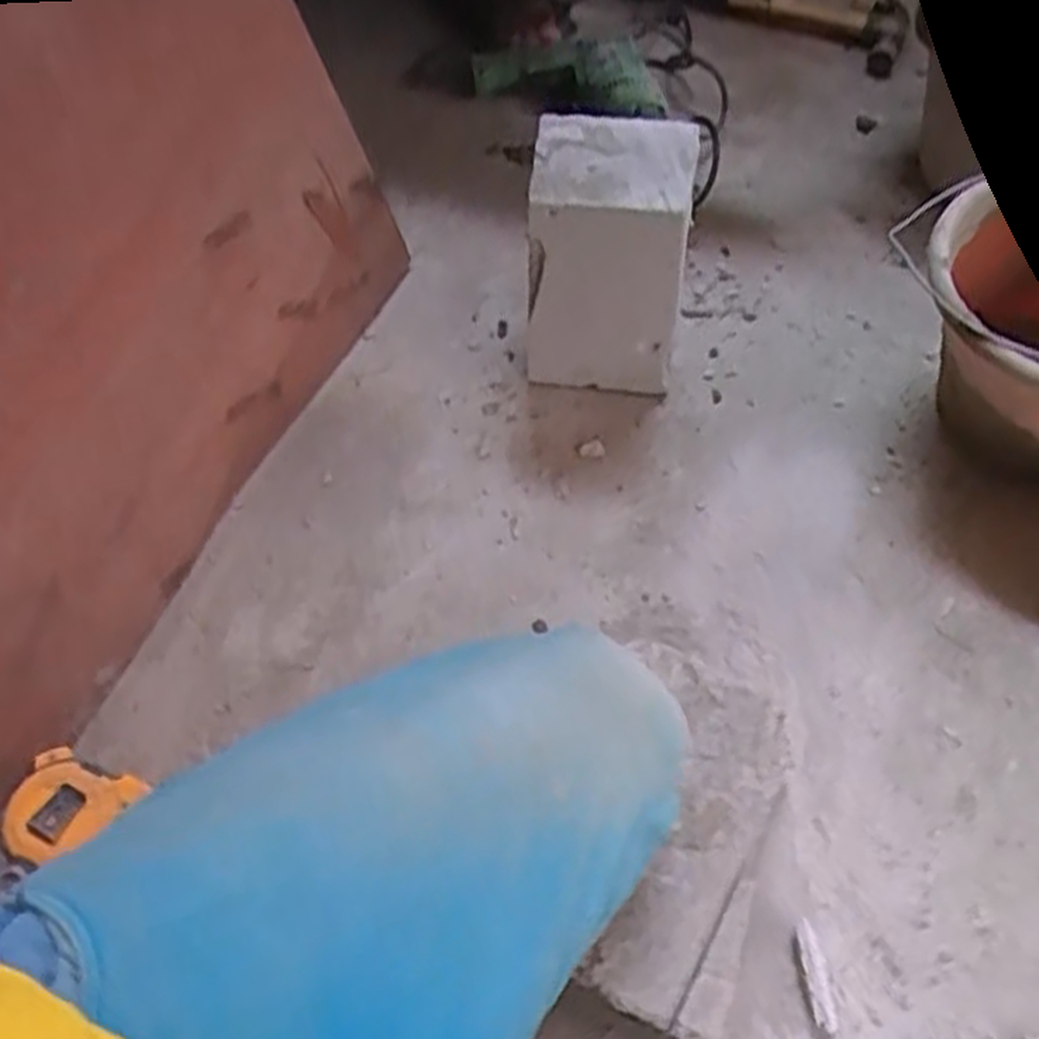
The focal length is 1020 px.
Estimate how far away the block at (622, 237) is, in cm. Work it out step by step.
Edge pixels: (621, 117), (587, 387)
Actual size ~ 22.7 cm
Size in the image = sqrt((621 - 587)**2 + (387 - 117)**2) = 272 px
Depth = focal length * actual size / size in the image = 1020 * 22.7 / 272 = 85.1 cm
